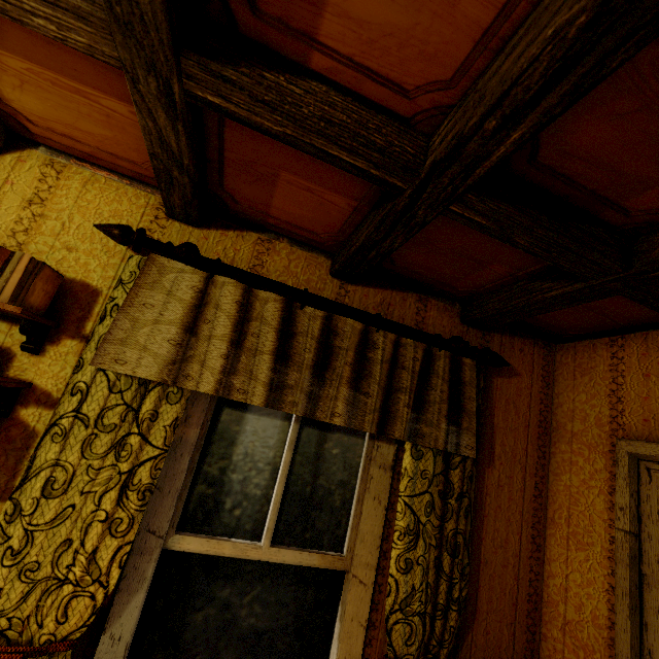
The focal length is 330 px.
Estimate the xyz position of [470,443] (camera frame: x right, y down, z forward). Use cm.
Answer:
(69, 56, 161)

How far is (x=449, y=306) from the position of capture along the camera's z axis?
2.00 metres

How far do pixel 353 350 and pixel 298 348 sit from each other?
0.27m

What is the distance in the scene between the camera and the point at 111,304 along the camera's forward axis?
4.28 feet

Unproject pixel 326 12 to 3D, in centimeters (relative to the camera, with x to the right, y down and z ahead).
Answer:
(-1, -72, 74)

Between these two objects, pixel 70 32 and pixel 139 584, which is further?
pixel 139 584

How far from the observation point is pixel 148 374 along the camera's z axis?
3.99 ft

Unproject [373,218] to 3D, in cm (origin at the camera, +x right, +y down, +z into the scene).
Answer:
(17, -44, 131)

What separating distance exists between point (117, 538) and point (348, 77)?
165 cm

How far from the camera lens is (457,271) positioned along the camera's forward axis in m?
1.68

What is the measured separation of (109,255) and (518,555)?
2.60 metres

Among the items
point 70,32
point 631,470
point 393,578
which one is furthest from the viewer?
point 631,470

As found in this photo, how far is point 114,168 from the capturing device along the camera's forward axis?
4.97 feet

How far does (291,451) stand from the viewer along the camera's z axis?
1.58m

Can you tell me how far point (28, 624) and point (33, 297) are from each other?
109cm

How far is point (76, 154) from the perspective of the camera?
1482mm

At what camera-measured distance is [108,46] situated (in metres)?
0.82

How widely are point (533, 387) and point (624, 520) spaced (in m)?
0.76

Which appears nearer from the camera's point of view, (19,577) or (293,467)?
(19,577)

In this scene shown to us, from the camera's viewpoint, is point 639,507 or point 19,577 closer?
point 19,577

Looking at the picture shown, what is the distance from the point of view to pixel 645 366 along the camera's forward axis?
1698 millimetres

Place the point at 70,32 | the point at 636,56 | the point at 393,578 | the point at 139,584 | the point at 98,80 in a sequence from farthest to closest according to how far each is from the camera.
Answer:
the point at 393,578
the point at 139,584
the point at 98,80
the point at 70,32
the point at 636,56

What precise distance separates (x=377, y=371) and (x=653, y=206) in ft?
3.61
